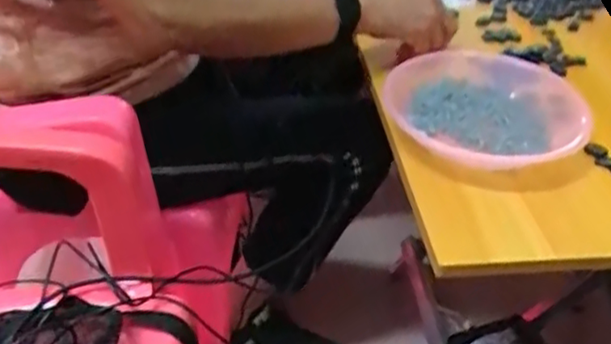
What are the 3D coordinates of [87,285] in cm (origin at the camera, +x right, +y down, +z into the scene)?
(-23.4, 12.2, 68.3)

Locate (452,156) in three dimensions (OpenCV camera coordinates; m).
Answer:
(0.131, -0.014, 0.568)

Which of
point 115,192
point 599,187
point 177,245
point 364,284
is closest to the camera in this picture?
point 599,187

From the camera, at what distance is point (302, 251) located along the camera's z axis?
2.615 ft

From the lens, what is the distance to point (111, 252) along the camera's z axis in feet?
2.861

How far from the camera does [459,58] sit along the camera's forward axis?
0.699 metres

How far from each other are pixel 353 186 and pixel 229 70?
202 millimetres

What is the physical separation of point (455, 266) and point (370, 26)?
0.296 m

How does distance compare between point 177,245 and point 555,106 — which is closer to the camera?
point 555,106

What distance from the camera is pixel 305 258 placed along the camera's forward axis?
0.811 meters

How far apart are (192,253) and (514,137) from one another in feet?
1.598

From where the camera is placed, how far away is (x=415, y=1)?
0.670m

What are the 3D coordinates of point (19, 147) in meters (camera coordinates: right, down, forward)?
(-0.266, -0.023, 0.593)

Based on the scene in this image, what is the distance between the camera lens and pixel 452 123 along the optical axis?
0.616 metres

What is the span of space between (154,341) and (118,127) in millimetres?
223

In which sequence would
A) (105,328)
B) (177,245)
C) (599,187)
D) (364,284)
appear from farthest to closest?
(364,284), (177,245), (105,328), (599,187)

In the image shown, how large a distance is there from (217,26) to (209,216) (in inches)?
10.78

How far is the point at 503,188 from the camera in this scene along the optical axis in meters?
0.554

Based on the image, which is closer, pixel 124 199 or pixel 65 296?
pixel 65 296

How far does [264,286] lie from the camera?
85.2 centimetres

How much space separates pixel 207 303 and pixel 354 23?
13.79 inches

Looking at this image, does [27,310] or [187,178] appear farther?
[187,178]

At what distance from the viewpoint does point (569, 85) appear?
2.246ft
